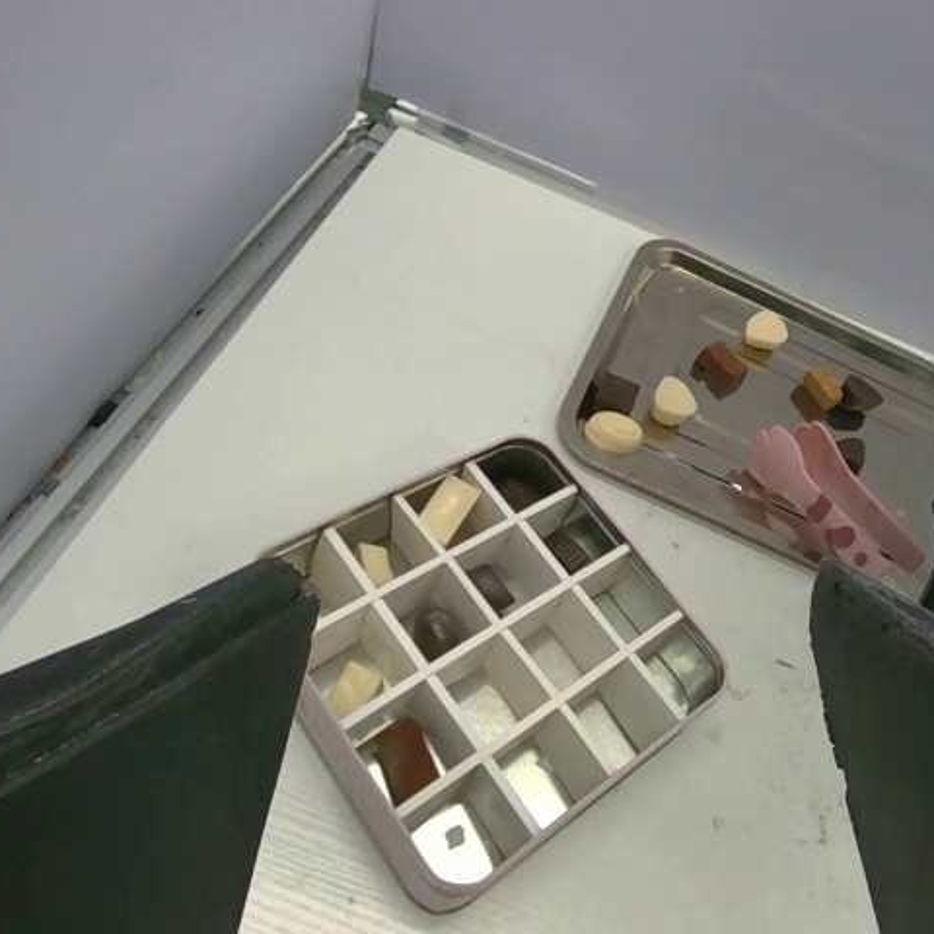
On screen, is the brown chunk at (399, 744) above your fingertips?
nope
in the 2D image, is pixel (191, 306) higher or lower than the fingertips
higher
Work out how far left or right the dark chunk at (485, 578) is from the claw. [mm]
left 48 millimetres
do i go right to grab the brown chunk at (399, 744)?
nope
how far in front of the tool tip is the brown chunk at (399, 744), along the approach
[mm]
66 millimetres
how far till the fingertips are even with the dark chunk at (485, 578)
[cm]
16.0 centimetres
